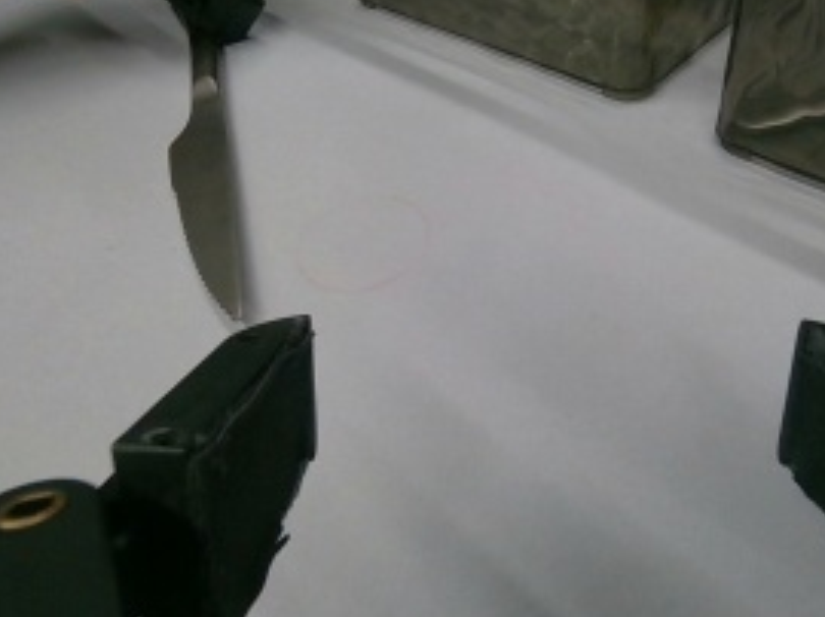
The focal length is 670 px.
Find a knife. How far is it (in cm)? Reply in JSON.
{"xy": [200, 151], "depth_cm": 22.7}
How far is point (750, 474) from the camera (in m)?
0.135
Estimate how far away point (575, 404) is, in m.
0.151
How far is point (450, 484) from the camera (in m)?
0.142
